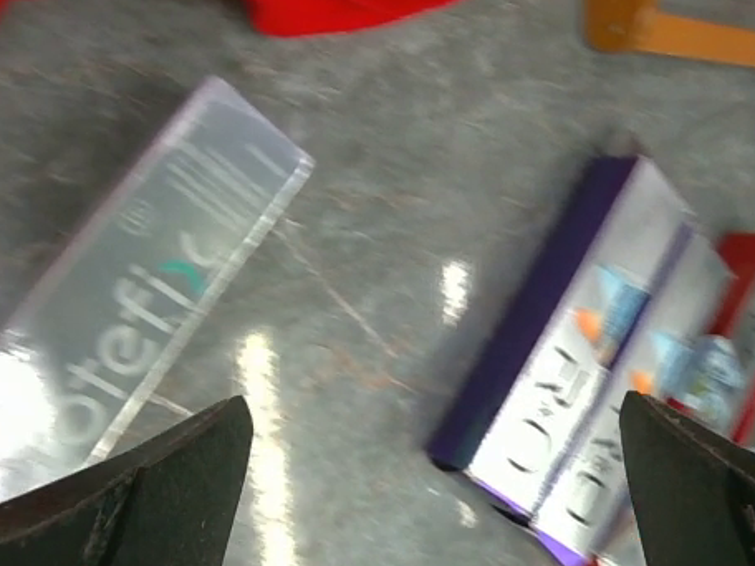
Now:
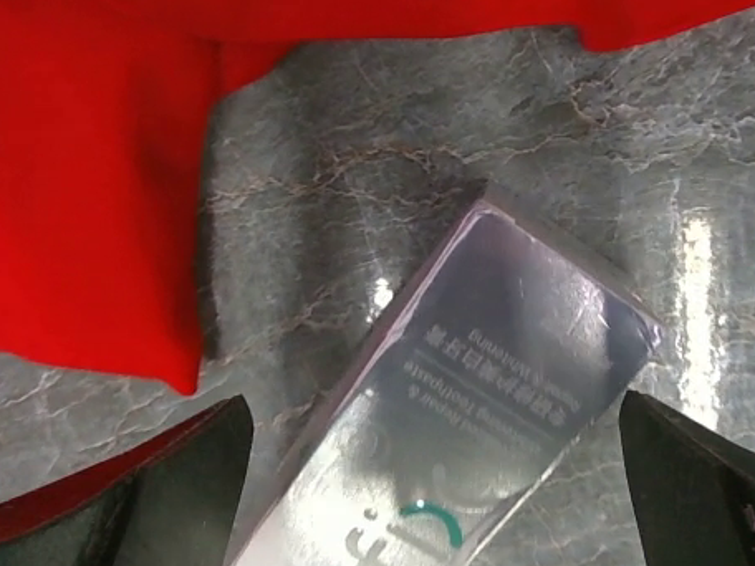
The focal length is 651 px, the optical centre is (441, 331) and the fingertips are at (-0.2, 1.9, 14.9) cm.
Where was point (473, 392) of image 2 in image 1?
[209, 184]
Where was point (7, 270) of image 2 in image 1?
out of view
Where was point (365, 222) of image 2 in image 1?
[104, 109]
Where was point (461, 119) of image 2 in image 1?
[174, 56]
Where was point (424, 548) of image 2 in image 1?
[175, 295]
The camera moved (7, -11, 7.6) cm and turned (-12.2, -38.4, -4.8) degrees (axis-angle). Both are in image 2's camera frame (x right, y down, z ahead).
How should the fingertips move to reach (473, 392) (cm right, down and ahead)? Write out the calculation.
Match in image 1: (209, 184)
Lens distortion: small
With the camera's turn undone = (209, 184) rotated by (12.2, 38.4, 4.8) degrees = (685, 22)
Shift in y = 22 − 392 = -370 px
Pixels from centre = 22 − 331 = -309 px
Depth = (focal length × move down − pixels from centre × move ahead) ÷ shift = (651 × (-11) − (-309) × 7.6) ÷ (-370) = (-7161 − (-2348.4)) ÷ (-370) = -4812.6 ÷ (-370) = 13.0 cm
Right of the camera = (x − centre x) × depth ÷ focal length = (473 − 441) × 13.0 ÷ 651 = 0.6 cm
Down from the camera = (y − centre y) × depth ÷ focal length = (392 − 331) × 13.0 ÷ 651 = 1.2 cm
From the fingertips = (right, down, depth) − fingertips = (0.6, 1.2, 13.0) − (-0.2, 1.9, 14.9) = (0.8, -0.7, -1.9) cm
Between the fingers? no
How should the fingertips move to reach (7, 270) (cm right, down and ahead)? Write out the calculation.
Match in image 1: out of view, so can't triangulate
Depth by eye ≈ 15.2 cm
Right of the camera ≈ -10.3 cm
Down from the camera ≈ -1.5 cm
From the fingertips = (right, down, depth) − fingertips = (-10.3, -1.5, 15.2) − (-0.2, 1.9, 14.9) = (-10.1, -3.4, 0.3) cm
Between the fingers? no
